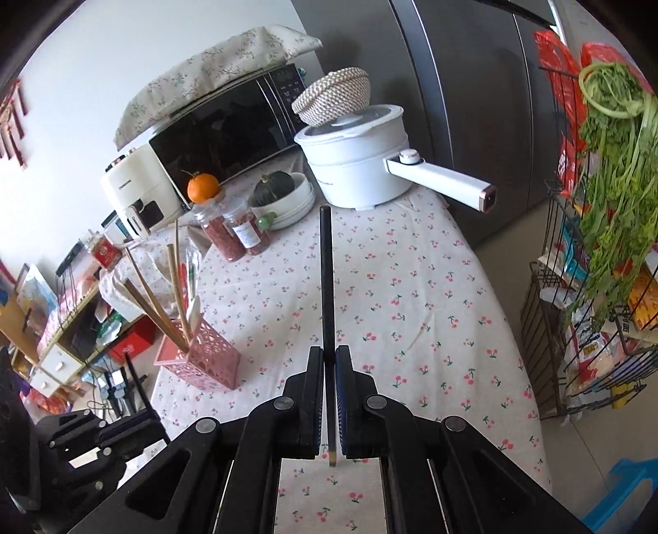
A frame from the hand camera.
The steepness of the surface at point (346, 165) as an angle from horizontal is 87°.
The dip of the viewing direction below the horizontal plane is 39°.
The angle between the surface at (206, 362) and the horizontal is 88°.
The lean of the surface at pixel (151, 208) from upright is 1°.
